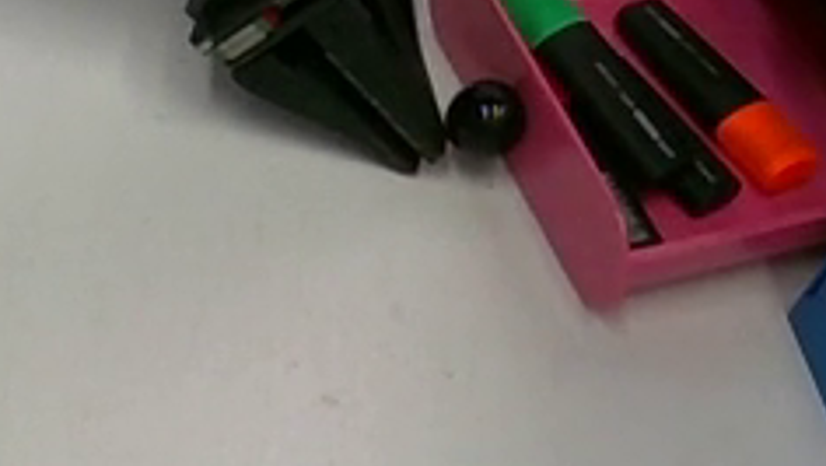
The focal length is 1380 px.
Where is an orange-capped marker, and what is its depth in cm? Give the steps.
Position in the image: (754, 131)
Endpoints: (629, 8), (803, 182)
Apparent span = sqrt((803 - 629)**2 + (182 - 8)**2) = 246 px
Real span ~ 9.9 cm
Distance from the camera = focal length * real span / apparent span = 1380 * 9.9 / 246 = 55.5 cm
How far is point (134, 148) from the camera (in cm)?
53.0
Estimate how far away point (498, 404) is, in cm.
47.9
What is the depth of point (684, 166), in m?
0.507
